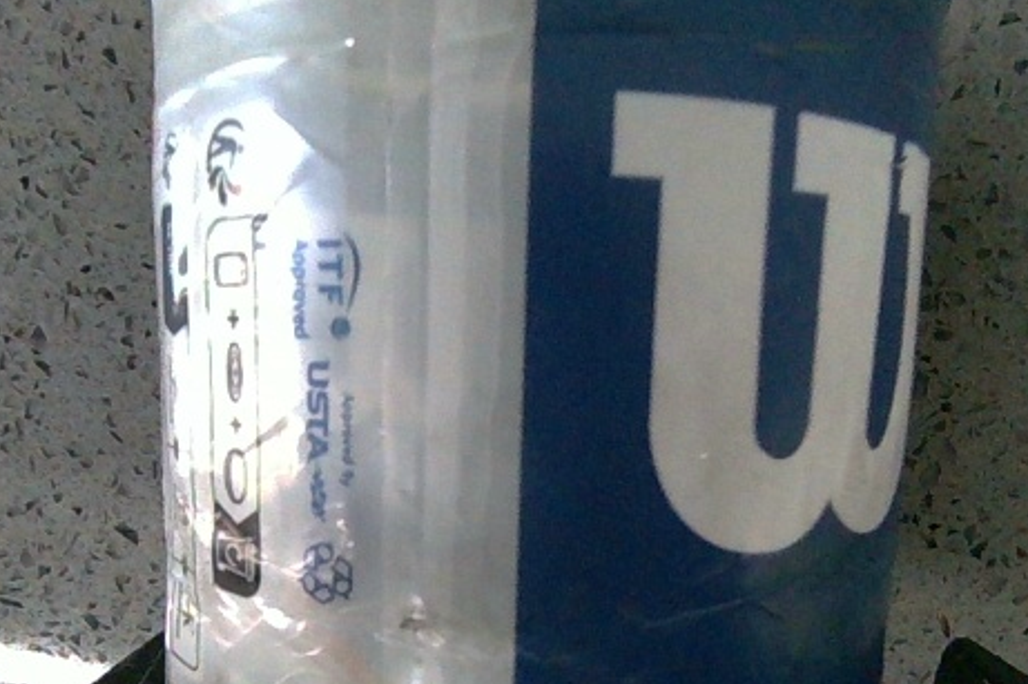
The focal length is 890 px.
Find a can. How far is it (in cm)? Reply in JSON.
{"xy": [540, 206], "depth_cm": 6.1}
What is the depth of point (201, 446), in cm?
7.4
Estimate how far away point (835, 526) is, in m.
0.071
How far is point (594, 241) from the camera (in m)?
0.061
